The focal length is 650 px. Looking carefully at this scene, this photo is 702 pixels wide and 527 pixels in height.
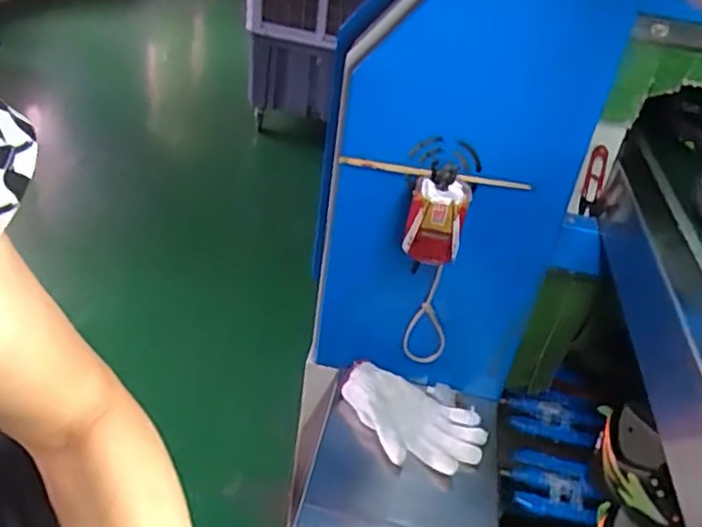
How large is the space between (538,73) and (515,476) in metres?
0.526

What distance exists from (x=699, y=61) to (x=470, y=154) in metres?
0.261

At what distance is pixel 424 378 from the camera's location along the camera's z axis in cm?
95.7

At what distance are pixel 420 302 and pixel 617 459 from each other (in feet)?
1.042

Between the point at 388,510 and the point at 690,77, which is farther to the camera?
the point at 388,510

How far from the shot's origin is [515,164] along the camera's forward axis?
0.813 m

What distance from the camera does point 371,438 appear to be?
0.864 metres

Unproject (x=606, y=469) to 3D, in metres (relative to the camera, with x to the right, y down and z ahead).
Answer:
(0.329, 0.265, 0.837)

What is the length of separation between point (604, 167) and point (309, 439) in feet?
1.944

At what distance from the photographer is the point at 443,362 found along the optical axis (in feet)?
3.131

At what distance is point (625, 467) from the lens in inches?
31.97

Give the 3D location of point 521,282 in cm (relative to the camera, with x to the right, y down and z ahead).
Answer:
(23.0, 2.6, 87.7)

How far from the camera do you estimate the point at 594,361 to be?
1.030 m

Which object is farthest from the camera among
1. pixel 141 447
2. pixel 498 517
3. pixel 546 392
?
pixel 546 392

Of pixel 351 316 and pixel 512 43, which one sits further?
pixel 351 316

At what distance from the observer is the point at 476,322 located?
0.930 m

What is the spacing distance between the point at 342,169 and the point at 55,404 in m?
0.514

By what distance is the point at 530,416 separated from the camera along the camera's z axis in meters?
0.977

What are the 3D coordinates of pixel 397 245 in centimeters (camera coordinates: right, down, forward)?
(6.0, -2.4, 84.3)

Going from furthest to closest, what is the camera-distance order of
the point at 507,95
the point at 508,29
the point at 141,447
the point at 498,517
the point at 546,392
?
the point at 546,392 > the point at 498,517 > the point at 507,95 > the point at 508,29 > the point at 141,447

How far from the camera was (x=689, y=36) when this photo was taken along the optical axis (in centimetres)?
67.6

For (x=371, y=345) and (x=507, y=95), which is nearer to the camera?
(x=507, y=95)

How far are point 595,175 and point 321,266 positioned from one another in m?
0.380
